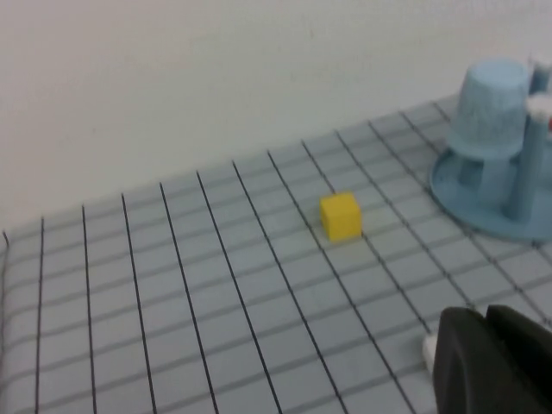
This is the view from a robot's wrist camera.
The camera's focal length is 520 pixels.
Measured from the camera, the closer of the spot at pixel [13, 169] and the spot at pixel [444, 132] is the spot at pixel [13, 169].
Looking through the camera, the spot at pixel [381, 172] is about 27 in away.
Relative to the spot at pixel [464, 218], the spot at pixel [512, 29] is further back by 7 in.
